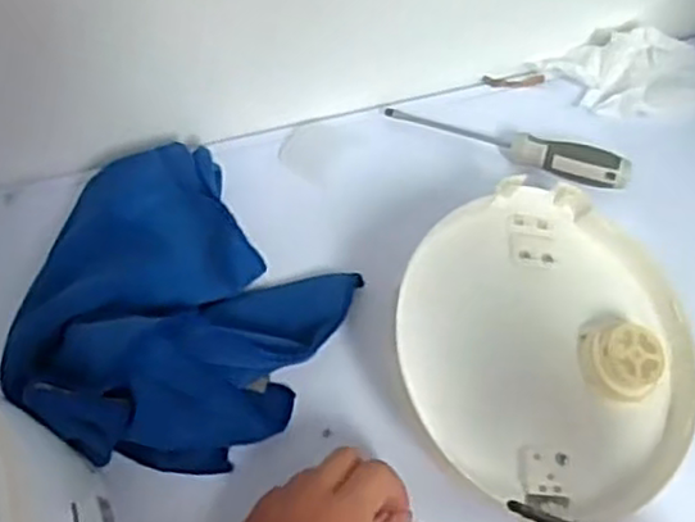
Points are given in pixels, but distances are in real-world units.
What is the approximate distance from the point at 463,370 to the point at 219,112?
0.978ft

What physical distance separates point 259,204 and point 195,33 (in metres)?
0.14

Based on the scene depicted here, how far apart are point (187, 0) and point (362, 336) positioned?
28.3 cm

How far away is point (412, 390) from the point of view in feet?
1.59

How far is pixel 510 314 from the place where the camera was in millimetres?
543

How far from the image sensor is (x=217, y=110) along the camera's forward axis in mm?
673

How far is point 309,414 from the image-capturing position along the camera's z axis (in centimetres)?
56.2

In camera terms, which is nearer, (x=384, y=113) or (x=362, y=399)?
(x=362, y=399)

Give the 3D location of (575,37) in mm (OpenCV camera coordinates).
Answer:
(179, -176, 660)

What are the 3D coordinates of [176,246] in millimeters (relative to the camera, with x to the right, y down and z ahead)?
(-116, -10, 575)

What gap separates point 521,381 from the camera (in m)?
0.53

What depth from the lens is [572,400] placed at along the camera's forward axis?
1.763ft

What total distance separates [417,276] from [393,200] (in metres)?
0.13

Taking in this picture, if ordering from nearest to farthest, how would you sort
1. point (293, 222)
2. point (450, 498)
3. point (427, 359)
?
point (427, 359)
point (450, 498)
point (293, 222)

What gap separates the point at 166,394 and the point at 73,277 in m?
0.10

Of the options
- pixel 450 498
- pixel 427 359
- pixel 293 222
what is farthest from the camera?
pixel 293 222

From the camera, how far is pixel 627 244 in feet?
1.90

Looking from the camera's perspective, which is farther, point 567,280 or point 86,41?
point 86,41

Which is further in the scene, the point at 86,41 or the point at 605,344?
the point at 86,41

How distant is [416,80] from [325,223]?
153mm

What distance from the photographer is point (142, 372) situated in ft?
1.68

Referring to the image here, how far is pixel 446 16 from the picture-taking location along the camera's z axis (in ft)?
2.19

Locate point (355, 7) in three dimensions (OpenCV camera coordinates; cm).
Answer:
(0.7, -20.0, 66.2)
